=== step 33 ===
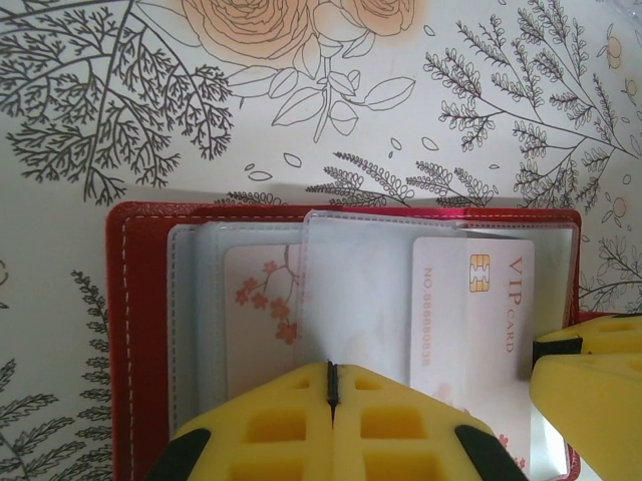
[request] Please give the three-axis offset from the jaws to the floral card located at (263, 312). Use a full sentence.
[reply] Relative to the gripper's fingertips, the floral card located at (263, 312) is positioned 16 millimeters to the left, 17 millimeters up and 5 millimeters forward.
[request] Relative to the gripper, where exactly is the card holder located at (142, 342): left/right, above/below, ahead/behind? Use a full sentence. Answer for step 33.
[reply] Reaching the card holder located at (142, 342) means the fingers travel 43 millimeters to the left, 13 millimeters up and 1 millimeter back.
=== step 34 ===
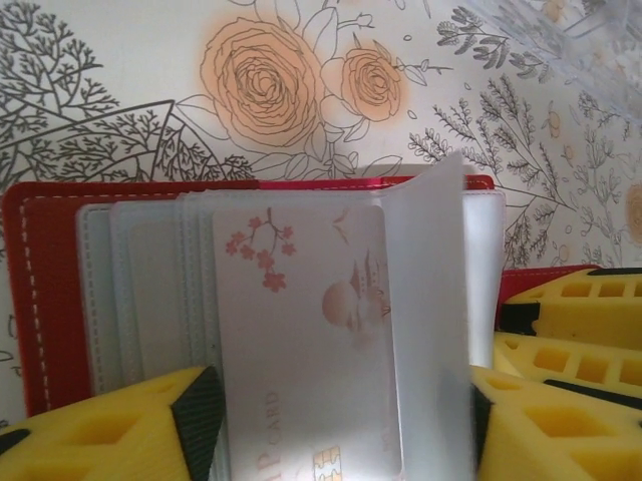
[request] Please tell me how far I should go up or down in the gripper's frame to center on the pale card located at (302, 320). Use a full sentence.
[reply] Measured in the wrist cam image, the pale card located at (302, 320)'s vertical distance from the end effector's aim line is 12 millimeters up.
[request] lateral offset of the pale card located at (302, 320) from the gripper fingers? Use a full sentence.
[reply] Centering the tool tip on the pale card located at (302, 320) calls for a sideways translation of 7 millimeters to the left.
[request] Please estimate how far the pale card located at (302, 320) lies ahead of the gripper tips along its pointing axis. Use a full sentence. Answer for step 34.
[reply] Looking down the gripper's axis, the fingertips are behind the pale card located at (302, 320) by 8 millimeters.
